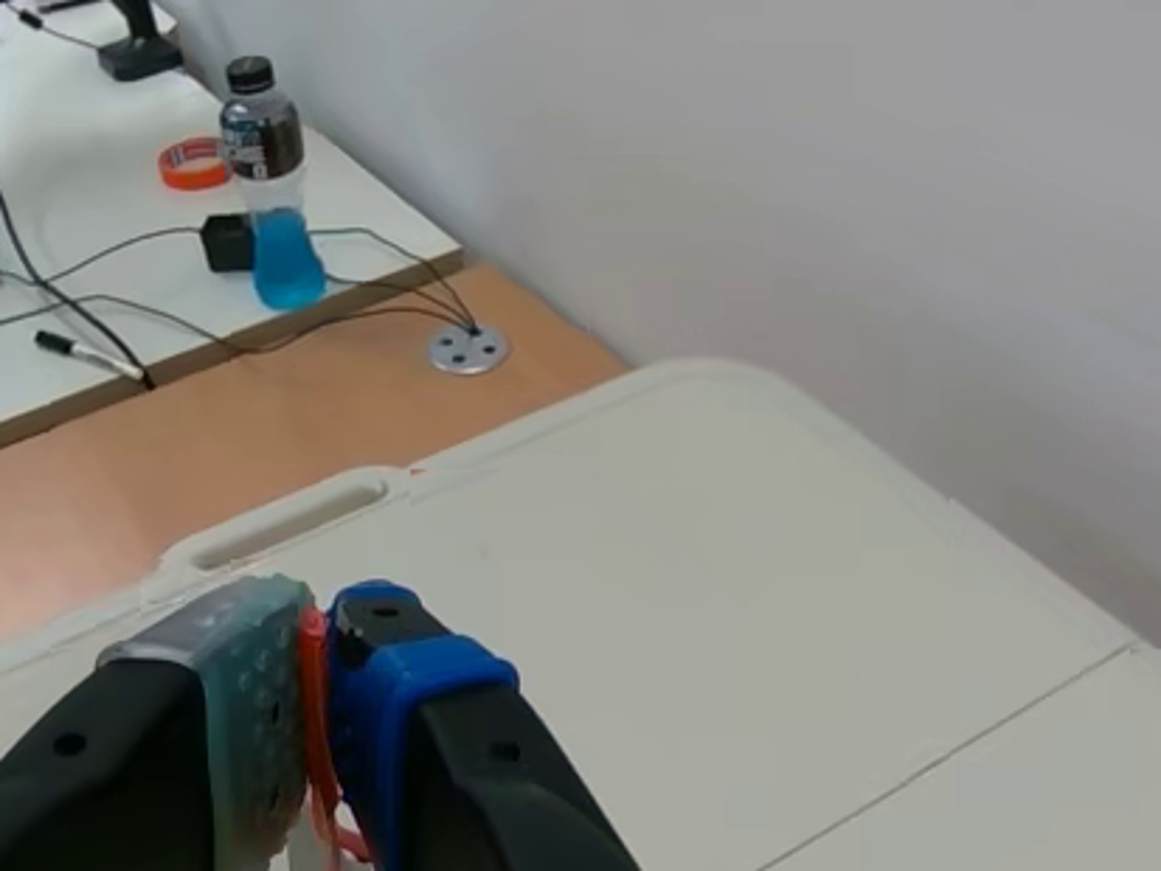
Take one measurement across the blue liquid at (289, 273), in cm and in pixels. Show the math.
True span ≈ 9.3 cm
Edge pixels: (289, 209), (289, 310)
Span in pixels = 310 - 209 = 101 px
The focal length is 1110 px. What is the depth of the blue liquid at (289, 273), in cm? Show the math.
Depth = focal length × true span / span in pixels = 1110 × 9.3 / 101 = 102.2 cm
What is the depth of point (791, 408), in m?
0.571
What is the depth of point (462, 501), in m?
0.547
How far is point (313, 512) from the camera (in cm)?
56.5
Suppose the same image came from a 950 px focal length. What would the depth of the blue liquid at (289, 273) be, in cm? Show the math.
Depth = focal length × true span / span in pixels = 950 × 9.3 / 101 = 87.5 cm
